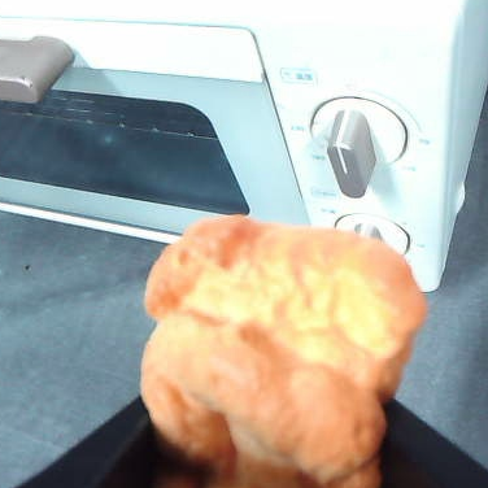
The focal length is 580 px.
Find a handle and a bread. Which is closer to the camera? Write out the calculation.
Handle: at (14, 70), depth ≈ 22.3 cm
Bread: at (278, 349), depth ≈ 9.3 cm
Depths: 9.3 < 22.3
Closer to the camera: bread
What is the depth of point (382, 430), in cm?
9.7
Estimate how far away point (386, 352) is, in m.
0.093
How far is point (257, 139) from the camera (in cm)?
24.9
